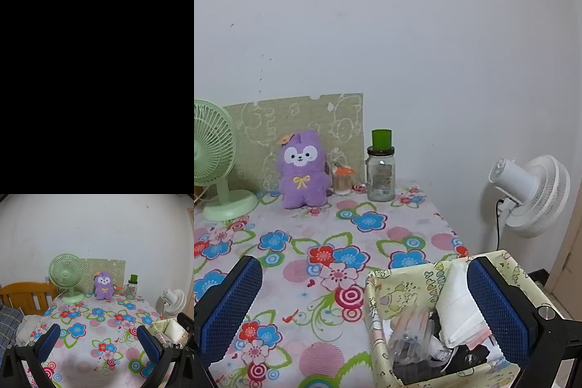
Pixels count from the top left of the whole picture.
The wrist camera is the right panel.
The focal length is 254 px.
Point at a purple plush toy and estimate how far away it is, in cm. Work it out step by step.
Position in the image: (304, 169)
Endpoints: (279, 170), (325, 167)
Size in pixels = sqrt((325 - 279)**2 + (170 - 167)**2) = 46 px
Actual size ~ 12.6 cm
Distance from the camera = focal length * actual size / size in pixels = 254 * 12.6 / 46 = 69.6 cm
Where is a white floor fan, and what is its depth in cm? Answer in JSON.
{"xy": [531, 193], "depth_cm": 67.0}
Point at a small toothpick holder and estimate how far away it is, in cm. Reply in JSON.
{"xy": [344, 181], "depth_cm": 70.8}
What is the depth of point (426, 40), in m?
0.658
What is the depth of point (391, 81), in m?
0.698
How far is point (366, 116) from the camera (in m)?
0.730
